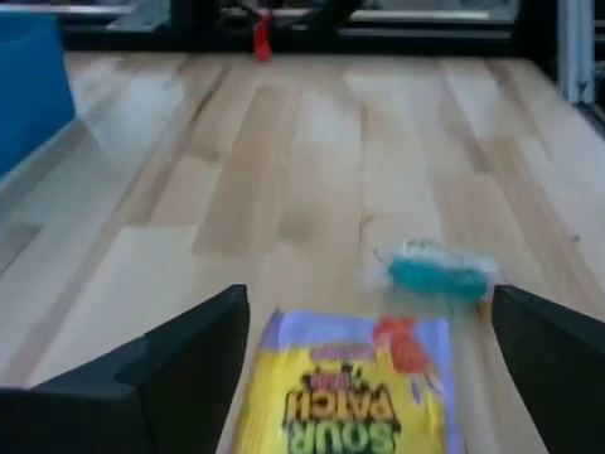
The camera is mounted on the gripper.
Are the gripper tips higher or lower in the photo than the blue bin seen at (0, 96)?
lower

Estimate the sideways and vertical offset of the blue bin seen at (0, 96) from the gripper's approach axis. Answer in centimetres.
left: 22 cm and up: 5 cm

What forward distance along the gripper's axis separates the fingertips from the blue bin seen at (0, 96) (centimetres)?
16 cm

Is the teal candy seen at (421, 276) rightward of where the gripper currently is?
yes

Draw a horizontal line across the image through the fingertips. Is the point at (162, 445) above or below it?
below

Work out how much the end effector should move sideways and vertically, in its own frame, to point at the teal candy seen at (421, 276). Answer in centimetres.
right: 3 cm and down: 3 cm

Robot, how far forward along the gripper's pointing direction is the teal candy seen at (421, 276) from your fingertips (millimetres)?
71 mm

